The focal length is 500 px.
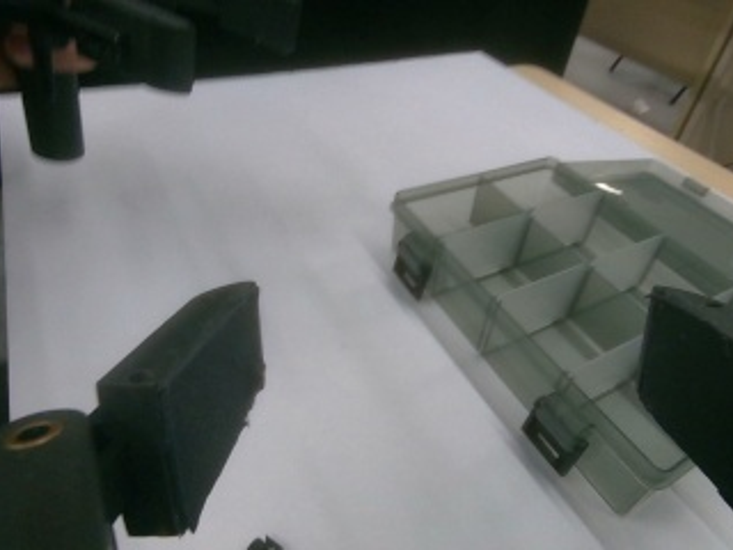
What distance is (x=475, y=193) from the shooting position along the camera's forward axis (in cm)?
32.3

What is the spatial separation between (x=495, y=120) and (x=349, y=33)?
537 millimetres

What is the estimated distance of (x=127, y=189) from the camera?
349 mm

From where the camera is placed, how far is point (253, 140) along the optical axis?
0.41 metres

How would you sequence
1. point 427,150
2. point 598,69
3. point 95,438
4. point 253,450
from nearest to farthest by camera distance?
point 95,438
point 253,450
point 427,150
point 598,69

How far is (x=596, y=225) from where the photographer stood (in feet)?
1.06

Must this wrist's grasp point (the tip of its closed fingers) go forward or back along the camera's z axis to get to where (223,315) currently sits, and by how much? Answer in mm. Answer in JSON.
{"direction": "back", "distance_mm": 32}

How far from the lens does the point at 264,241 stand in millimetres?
317

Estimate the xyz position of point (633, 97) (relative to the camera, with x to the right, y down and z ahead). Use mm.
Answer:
(1338, -891, 2390)

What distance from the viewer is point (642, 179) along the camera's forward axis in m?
0.39

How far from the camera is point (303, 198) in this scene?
35.5 centimetres

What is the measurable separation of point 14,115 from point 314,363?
340 mm

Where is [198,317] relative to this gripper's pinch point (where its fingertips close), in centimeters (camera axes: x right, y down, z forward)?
(-4.3, 0.0, -3.3)

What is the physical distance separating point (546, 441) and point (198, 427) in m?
0.18

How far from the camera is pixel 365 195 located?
0.36 metres

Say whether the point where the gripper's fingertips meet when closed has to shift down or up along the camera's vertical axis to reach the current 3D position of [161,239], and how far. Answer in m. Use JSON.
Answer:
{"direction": "up", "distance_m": 0.028}

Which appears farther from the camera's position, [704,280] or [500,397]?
[704,280]

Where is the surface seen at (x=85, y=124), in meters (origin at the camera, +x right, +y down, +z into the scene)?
(-0.219, -0.118, 0.407)

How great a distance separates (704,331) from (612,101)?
8.728ft

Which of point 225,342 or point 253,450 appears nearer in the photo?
point 225,342

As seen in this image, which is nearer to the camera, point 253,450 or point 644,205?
point 253,450

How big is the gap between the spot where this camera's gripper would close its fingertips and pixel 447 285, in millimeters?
154

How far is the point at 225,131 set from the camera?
418 millimetres

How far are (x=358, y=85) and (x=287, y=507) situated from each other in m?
0.42

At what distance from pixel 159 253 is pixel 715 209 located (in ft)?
1.34

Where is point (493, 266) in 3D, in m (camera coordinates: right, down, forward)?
(0.078, -0.005, 0.300)

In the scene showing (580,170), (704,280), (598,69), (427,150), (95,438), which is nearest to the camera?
(95,438)
